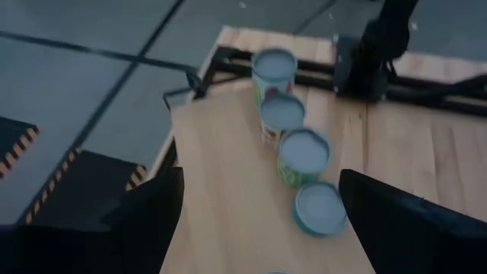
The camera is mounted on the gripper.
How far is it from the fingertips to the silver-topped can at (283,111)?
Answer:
~237 mm
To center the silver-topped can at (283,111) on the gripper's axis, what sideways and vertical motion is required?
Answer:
right: 41 mm; down: 24 mm
